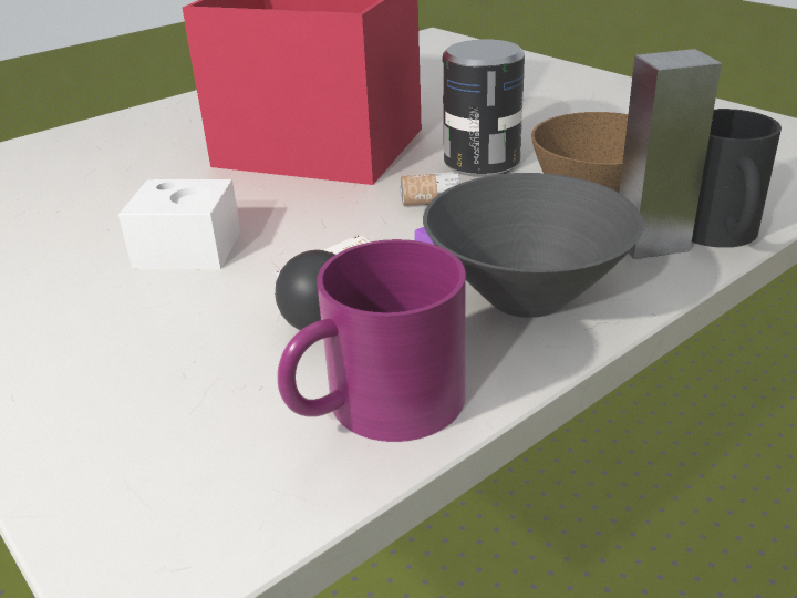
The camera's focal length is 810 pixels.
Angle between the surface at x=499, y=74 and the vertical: 0 degrees
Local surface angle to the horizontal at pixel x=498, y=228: 53 degrees
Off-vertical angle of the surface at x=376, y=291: 0 degrees
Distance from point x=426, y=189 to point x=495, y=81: 0.114 m
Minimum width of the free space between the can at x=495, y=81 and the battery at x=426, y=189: 0.037 m
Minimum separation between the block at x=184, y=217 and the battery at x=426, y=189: 0.142 m
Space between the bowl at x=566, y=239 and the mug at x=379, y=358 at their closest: 0.028 m
